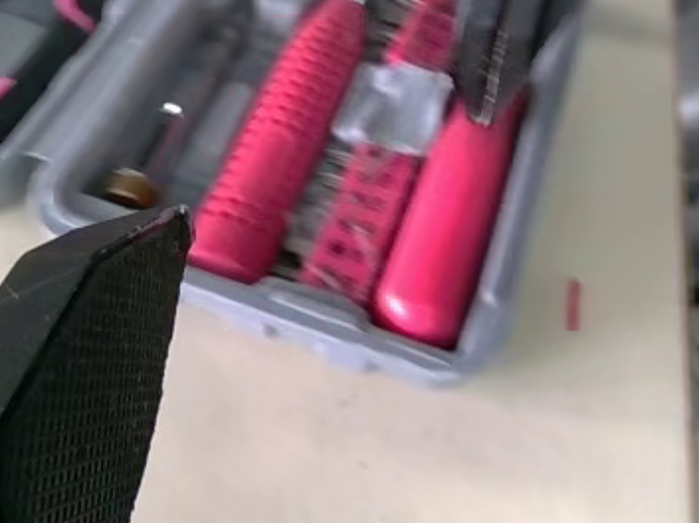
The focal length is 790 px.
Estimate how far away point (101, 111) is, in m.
0.19
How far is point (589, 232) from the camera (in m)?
0.22
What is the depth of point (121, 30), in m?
0.21
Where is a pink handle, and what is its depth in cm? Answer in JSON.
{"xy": [428, 282], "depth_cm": 18.1}
